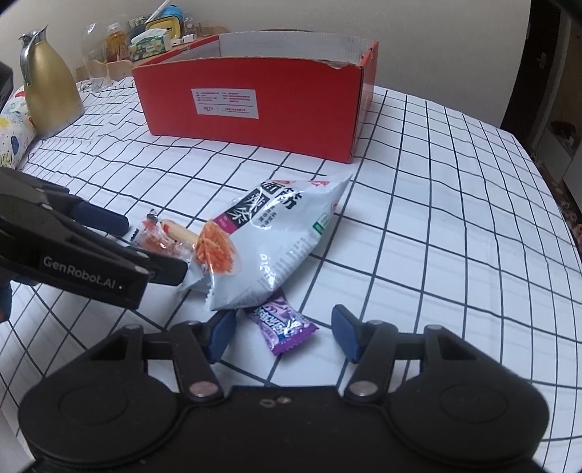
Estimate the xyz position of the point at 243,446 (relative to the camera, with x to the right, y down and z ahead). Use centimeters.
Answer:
(-0.8, 3.7, 4.0)

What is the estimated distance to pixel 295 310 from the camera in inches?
6.66

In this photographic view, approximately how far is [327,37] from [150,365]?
0.454 meters

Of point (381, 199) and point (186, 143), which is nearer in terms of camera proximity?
point (381, 199)

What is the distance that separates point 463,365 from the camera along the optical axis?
0.058 metres

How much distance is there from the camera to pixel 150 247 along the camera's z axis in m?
0.195

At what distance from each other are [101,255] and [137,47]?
103.0 cm

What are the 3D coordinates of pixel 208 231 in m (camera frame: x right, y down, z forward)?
(-0.047, -0.010, 0.162)

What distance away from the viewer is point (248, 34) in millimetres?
348

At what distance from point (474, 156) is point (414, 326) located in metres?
0.278

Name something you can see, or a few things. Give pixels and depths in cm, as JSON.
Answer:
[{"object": "silver bag", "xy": [276, 237], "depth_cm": 17.1}, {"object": "purple candy", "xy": [282, 321], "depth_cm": 15.2}]

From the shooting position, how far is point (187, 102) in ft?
0.868

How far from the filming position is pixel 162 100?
0.890ft

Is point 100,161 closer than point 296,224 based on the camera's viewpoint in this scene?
No

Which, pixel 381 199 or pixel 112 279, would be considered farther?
pixel 381 199

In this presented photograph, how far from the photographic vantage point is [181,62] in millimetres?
220

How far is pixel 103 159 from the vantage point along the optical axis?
300 mm

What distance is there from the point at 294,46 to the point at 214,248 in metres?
0.378
